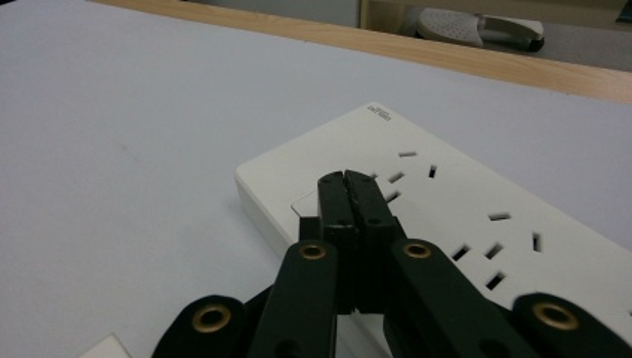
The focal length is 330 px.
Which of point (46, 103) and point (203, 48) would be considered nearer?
point (46, 103)

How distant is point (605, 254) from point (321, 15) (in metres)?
1.452

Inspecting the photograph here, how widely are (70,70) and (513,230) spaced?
0.332 m

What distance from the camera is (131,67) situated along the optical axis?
0.268 m

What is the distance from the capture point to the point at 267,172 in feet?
0.454

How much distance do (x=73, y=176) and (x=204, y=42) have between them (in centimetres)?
17.7

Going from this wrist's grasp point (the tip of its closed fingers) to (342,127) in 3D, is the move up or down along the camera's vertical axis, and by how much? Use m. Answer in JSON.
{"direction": "up", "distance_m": 0.031}

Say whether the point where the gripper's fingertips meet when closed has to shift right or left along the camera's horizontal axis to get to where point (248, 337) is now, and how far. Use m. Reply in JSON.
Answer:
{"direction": "left", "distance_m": 0.020}

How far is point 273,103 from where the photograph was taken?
0.221m

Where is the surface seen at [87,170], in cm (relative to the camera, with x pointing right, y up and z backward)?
(-12.7, 0.4, -17.9)

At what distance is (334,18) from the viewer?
4.437 ft

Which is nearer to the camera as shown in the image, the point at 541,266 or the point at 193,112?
the point at 541,266

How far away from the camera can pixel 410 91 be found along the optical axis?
0.224 m

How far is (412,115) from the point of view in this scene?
204 millimetres

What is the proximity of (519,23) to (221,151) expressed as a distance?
2.018m

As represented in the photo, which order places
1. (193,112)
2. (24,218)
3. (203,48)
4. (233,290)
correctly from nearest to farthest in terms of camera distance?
1. (233,290)
2. (24,218)
3. (193,112)
4. (203,48)

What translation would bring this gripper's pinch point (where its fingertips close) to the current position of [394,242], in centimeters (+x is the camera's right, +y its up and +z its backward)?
(0.9, -0.8, 4.0)

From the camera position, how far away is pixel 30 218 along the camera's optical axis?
156mm

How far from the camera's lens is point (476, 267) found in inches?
4.05

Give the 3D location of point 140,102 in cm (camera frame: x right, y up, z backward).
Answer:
(-12.4, 5.4, -22.8)

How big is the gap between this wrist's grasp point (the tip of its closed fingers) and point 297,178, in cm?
2.9

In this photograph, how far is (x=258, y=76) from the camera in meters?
0.247

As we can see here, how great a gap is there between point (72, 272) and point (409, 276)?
142 millimetres

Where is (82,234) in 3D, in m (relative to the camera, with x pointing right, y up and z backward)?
(-0.107, -0.026, -0.148)

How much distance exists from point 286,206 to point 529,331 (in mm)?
86

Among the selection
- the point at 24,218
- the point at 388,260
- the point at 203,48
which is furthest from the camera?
the point at 203,48

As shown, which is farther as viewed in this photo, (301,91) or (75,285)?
(301,91)
